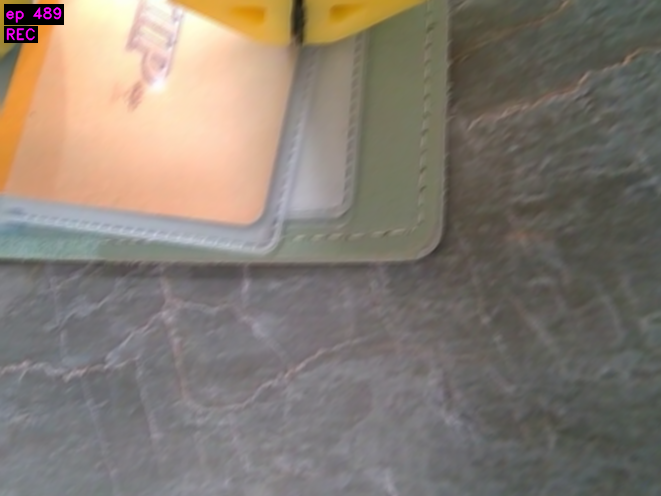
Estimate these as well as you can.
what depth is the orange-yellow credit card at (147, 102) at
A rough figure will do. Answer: 96mm.
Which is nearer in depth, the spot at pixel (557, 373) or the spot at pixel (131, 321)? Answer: The nearer one is the spot at pixel (557, 373).
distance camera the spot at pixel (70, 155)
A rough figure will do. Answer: 99mm.
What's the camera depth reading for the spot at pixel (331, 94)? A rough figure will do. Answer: It's roughly 89mm from the lens.
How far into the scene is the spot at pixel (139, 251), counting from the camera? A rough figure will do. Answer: Looks like 96mm.
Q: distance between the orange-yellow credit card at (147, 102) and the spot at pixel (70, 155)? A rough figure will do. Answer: Straight line: 17mm.
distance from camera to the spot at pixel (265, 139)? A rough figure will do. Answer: 89mm from the camera.
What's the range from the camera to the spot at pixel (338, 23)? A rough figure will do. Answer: Close to 82mm.
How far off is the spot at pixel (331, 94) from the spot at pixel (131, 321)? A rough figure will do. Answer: About 50mm.
